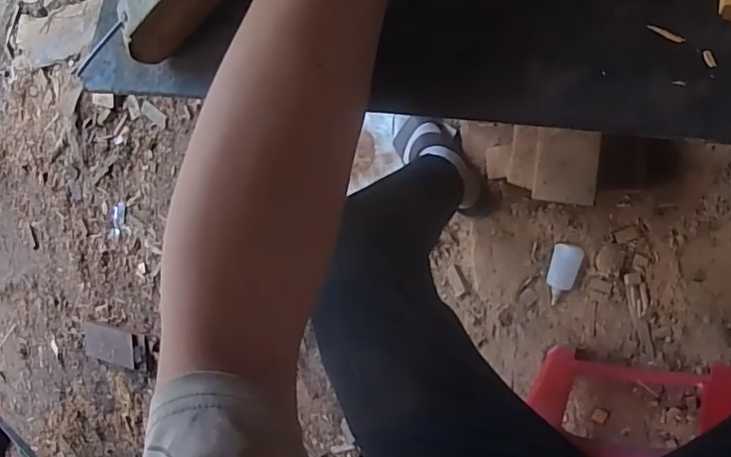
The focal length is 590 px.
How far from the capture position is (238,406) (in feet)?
0.791

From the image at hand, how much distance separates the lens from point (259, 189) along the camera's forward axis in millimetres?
226

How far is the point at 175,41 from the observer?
0.959ft

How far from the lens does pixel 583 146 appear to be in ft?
2.696

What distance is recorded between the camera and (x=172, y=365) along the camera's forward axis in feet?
0.866

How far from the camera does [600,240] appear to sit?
38.00 inches

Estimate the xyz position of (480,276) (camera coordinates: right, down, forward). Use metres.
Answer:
(0.213, 0.091, 1.080)

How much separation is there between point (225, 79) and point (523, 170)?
29.26 inches

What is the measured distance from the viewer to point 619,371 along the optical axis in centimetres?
95.0

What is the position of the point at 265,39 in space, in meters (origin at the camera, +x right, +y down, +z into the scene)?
(-0.041, -0.071, 0.216)

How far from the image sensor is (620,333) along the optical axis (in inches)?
37.42

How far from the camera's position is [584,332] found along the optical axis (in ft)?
3.219

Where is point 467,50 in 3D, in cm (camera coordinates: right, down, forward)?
(4.1, -7.4, 23.3)
